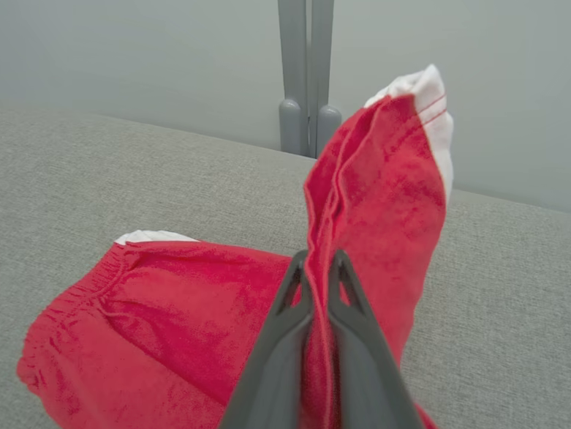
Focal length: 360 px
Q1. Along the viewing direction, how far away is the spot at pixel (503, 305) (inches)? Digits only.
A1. 9.7

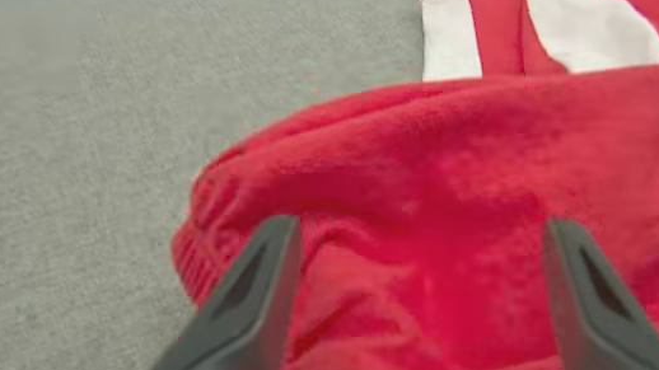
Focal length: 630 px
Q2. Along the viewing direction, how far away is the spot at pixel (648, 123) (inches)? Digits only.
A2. 5.1

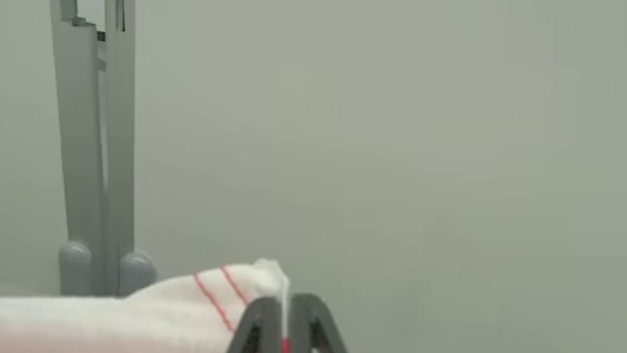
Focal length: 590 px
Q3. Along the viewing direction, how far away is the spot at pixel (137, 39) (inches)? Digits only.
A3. 22.0

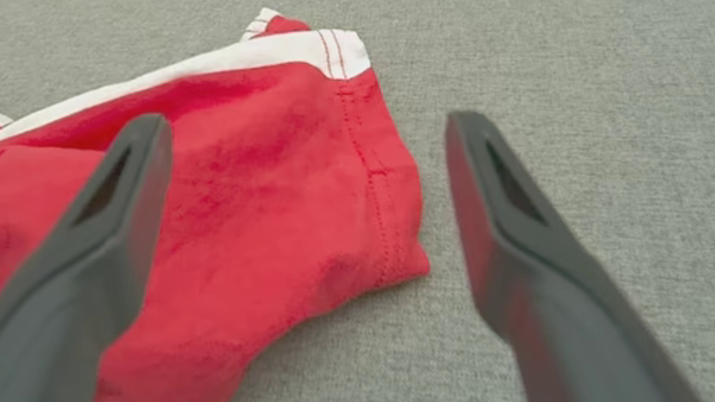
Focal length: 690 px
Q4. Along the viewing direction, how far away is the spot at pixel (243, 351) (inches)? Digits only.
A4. 7.5

